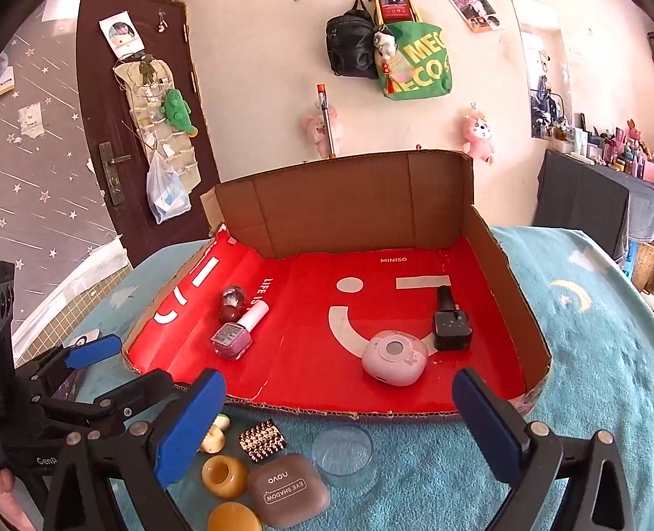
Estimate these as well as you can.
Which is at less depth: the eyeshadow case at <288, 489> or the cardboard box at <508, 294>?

Going with the eyeshadow case.

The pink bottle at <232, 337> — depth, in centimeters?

25.8 centimeters, roughly.

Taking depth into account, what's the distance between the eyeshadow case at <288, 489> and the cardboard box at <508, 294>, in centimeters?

Just about 21.6 centimeters.

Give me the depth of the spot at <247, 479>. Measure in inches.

That's 5.4 inches.

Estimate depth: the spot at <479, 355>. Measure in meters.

0.200 meters, roughly.

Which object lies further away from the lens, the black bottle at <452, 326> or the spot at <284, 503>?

The black bottle at <452, 326> sits farther back.

